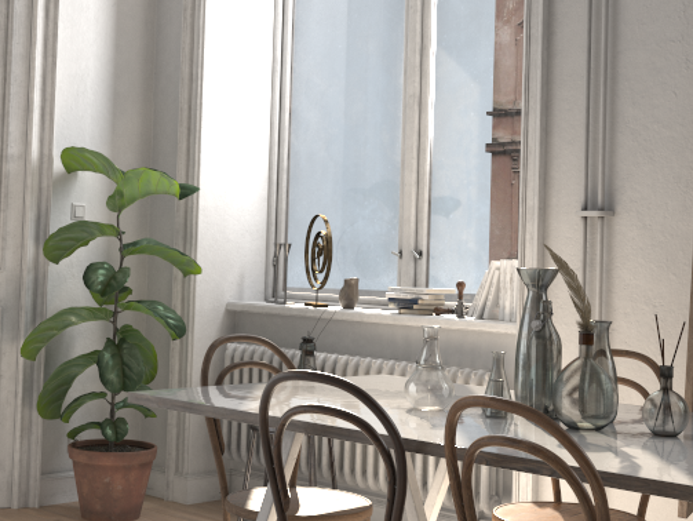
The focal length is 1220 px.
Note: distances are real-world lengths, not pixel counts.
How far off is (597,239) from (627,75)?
1.89 ft

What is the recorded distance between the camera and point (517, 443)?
2.38 m

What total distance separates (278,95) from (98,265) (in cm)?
141

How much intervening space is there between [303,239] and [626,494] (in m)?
2.25

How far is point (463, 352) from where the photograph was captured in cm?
505

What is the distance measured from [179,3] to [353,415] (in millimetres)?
3595

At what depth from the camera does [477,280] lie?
5294 millimetres

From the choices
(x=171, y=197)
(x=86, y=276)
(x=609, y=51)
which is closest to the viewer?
(x=609, y=51)

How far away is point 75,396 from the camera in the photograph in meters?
5.68

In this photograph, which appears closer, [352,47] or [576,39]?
[576,39]

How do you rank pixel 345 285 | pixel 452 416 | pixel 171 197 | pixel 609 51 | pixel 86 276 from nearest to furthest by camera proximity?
pixel 452 416
pixel 609 51
pixel 86 276
pixel 345 285
pixel 171 197

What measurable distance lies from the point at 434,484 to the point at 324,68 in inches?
105

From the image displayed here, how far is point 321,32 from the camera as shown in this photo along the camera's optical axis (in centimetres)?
593

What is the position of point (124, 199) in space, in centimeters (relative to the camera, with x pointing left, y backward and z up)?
(98, -535, 27)

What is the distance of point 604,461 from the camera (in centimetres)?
254

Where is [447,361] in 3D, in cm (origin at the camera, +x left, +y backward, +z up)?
(-41, -510, -41)

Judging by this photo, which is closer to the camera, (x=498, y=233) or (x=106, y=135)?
(x=498, y=233)

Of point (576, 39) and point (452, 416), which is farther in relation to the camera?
point (576, 39)

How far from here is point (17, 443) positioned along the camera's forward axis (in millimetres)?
5439

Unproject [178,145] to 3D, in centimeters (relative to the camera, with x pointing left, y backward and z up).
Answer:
(80, -577, 55)

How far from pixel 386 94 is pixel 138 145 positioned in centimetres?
125

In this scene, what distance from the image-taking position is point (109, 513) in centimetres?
525

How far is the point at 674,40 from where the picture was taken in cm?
416
